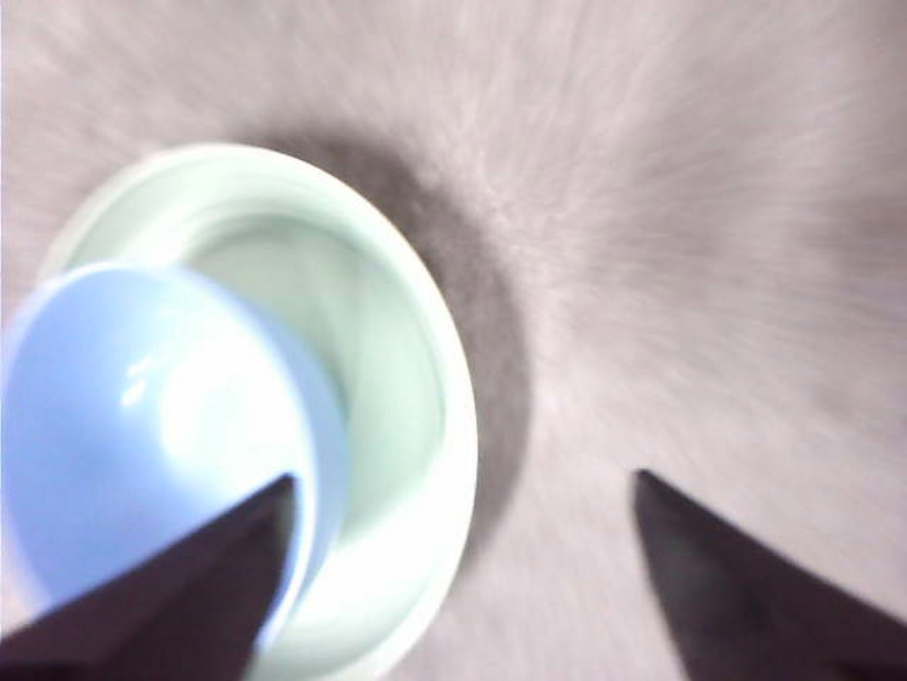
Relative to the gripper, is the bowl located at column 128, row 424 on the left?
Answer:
yes
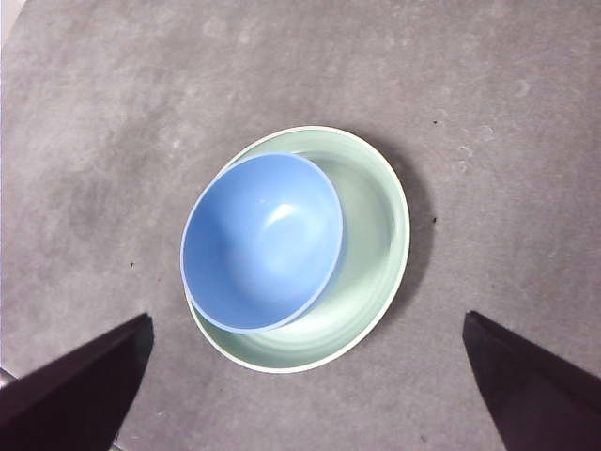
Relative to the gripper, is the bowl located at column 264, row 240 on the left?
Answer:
yes
